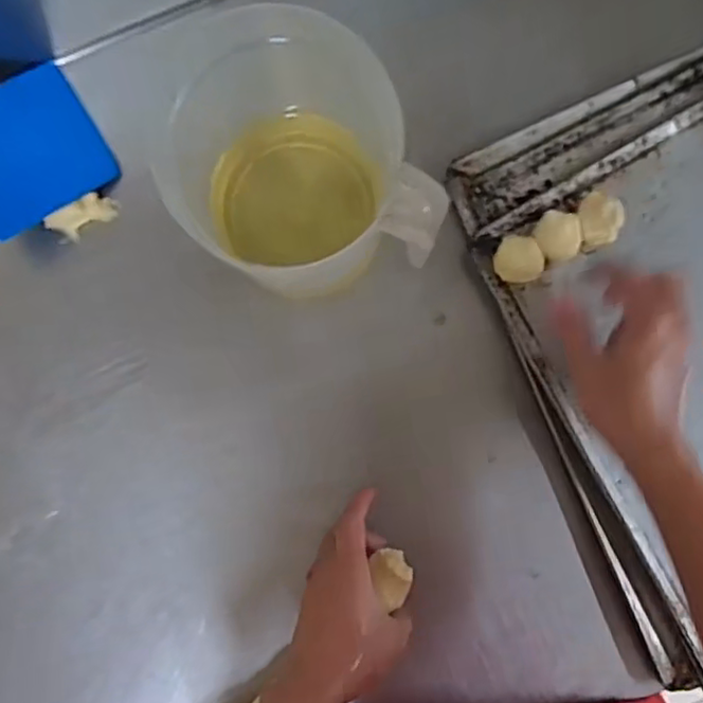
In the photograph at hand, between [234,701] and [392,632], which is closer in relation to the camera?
[392,632]

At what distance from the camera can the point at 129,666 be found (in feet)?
1.632

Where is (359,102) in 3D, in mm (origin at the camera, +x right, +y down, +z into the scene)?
(6, -139, 421)

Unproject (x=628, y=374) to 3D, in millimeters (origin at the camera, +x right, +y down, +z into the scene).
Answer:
(170, 16, 400)

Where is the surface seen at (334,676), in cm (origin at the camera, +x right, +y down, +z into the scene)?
(-1.2, 21.1, 40.0)

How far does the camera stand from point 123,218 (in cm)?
54.7

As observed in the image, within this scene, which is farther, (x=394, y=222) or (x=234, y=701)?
(x=234, y=701)

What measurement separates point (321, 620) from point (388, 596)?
60 millimetres

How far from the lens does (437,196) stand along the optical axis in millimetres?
412

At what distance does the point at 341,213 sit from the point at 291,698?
36.5cm

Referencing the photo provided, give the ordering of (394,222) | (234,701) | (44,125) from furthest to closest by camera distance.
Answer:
(44,125) → (234,701) → (394,222)

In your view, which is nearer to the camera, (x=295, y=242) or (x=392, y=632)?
(x=392, y=632)

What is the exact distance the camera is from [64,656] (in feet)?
1.668

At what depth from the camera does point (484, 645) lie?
20.09 inches

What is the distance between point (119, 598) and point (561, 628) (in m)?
0.361

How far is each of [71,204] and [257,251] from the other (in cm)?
14.2

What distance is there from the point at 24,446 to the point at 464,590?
14.68 inches

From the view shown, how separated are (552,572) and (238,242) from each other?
14.26 inches

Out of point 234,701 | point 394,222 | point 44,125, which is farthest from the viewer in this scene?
point 44,125

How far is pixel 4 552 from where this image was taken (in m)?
0.536

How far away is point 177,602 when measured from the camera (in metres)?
0.510

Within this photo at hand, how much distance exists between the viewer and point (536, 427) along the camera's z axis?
20.63 inches

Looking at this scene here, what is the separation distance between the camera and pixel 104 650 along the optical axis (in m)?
0.503
